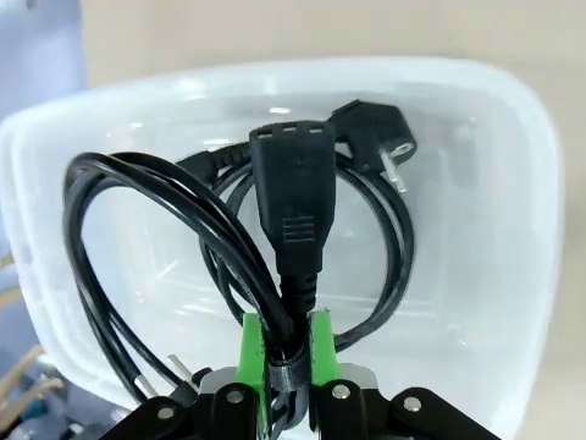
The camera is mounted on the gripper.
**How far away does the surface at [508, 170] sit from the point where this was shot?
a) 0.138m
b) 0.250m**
b)

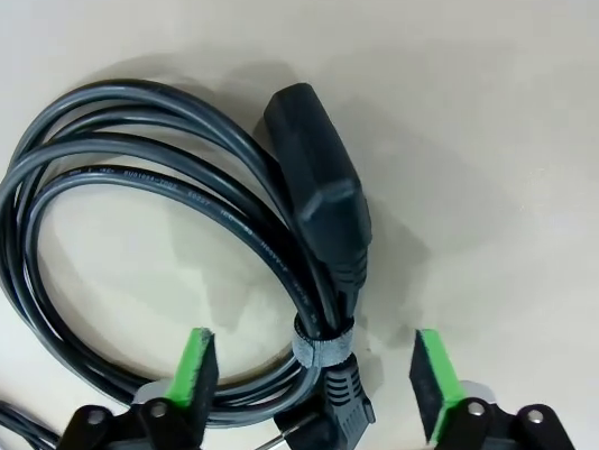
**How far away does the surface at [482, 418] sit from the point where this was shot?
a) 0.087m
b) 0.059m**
a)

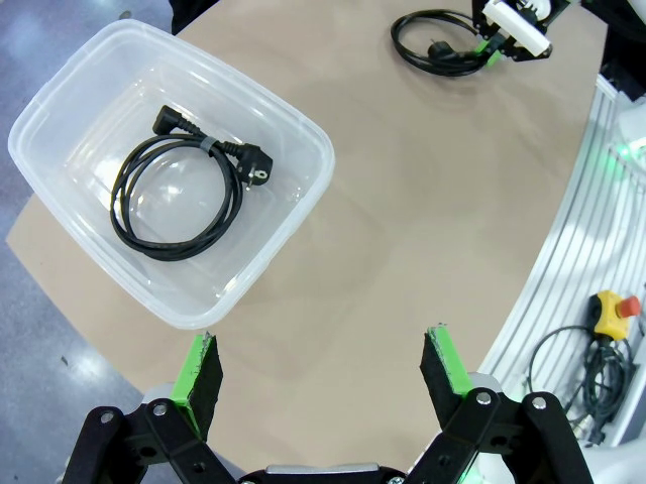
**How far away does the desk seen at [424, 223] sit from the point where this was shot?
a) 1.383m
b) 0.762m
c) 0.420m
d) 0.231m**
c)

